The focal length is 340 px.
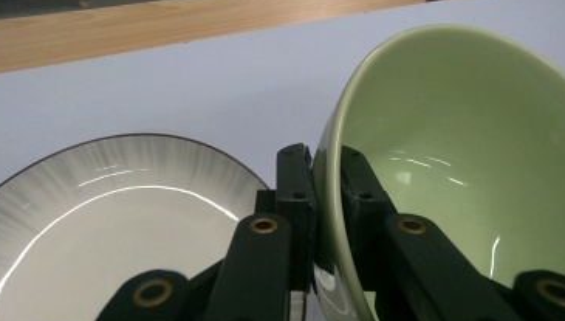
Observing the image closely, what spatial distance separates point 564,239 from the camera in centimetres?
11.2

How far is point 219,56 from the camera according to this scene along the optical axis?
0.297m

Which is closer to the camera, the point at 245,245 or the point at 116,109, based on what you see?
the point at 245,245

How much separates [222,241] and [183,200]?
3.5cm

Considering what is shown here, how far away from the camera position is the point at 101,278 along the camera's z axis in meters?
0.187

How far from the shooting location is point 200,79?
0.280 m

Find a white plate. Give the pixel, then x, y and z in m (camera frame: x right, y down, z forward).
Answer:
(85, 224), at (-0.116, 0.037, 0.198)

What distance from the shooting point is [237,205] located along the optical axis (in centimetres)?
21.0

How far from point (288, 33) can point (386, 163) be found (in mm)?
227

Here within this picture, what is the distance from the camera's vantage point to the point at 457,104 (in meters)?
0.118

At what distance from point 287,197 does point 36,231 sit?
0.604 ft

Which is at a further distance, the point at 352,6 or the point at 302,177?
the point at 352,6

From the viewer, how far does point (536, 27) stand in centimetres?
40.4

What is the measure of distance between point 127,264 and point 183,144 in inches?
2.98

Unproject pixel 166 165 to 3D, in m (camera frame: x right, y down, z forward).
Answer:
(-0.073, 0.003, 0.211)

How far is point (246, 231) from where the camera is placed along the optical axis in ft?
0.221

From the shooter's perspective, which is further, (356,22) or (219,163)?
(356,22)

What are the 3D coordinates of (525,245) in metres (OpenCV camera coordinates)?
(0.089, 0.031, 0.123)
